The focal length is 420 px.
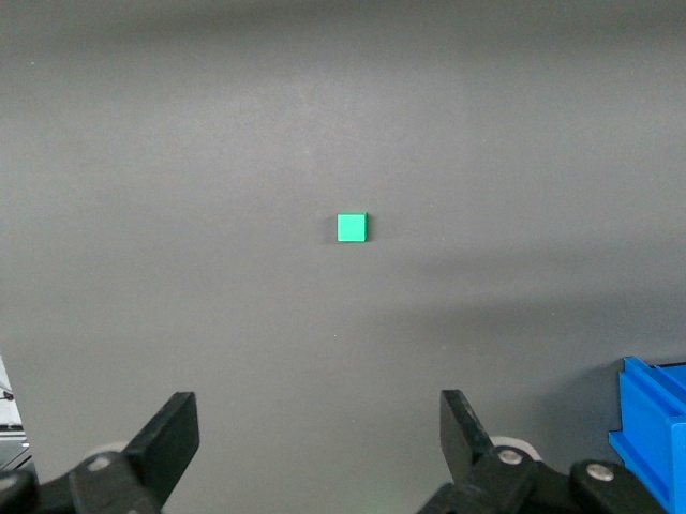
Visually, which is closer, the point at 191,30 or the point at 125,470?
the point at 125,470

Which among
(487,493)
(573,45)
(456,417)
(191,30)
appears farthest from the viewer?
(191,30)

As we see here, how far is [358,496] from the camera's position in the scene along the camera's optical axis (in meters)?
0.675

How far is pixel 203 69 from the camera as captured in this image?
1.802ft

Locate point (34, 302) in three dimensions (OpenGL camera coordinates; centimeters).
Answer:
(-50.0, -6.6, -66.0)

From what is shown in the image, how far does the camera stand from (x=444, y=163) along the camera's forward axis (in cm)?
54.3

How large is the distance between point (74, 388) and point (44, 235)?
0.260m

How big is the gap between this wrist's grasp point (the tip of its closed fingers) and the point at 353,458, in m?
0.557

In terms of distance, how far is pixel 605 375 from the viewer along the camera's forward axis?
58.3 centimetres

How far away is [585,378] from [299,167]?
1.645 feet

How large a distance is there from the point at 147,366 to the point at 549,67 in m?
0.717

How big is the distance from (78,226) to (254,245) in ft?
0.900

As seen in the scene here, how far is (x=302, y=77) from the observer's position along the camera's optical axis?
1.765 feet

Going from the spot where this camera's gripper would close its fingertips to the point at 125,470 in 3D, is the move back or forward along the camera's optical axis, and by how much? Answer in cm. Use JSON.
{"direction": "back", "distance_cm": 6.2}

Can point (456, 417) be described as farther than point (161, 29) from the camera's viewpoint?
No

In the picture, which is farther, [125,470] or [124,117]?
[124,117]

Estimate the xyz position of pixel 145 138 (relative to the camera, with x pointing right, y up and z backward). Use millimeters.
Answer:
(-282, 173, -579)

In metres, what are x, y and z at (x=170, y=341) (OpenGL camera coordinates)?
(-0.275, -0.125, -0.649)

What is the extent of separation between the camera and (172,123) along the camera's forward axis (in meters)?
0.570

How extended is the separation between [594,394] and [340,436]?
0.380 meters

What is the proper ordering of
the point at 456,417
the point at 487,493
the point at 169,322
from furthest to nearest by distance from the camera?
the point at 169,322 > the point at 456,417 > the point at 487,493

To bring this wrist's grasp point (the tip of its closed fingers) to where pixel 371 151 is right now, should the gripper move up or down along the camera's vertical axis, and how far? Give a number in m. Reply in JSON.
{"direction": "up", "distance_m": 0.208}

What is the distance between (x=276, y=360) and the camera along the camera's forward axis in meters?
0.636

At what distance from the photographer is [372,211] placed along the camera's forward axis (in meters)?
0.568

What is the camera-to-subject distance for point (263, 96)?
54.9 cm

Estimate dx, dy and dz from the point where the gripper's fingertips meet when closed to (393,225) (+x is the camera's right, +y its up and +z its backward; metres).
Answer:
(0.075, 0.112, -0.404)

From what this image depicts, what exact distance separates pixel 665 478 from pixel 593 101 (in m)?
0.449
